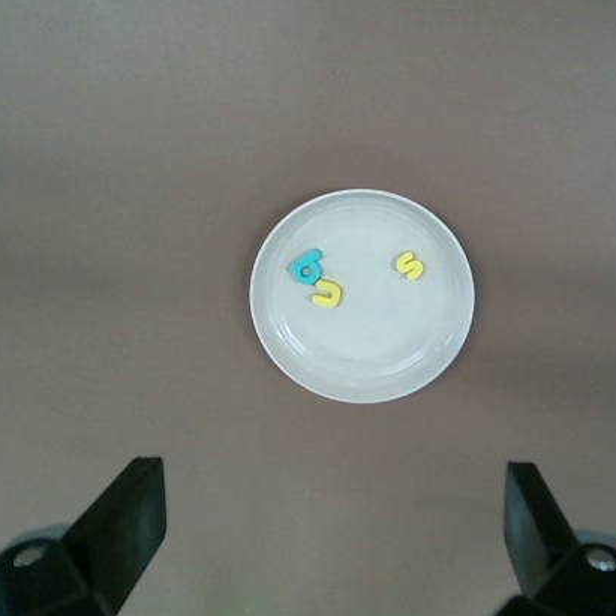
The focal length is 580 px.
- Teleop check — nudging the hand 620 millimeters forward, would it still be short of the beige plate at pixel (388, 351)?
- no
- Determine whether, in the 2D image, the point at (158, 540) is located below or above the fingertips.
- below
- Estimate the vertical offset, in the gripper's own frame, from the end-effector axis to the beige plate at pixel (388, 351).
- down 67 millimeters
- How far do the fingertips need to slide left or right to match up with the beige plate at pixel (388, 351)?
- right 24 millimeters
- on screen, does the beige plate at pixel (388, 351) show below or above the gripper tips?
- above
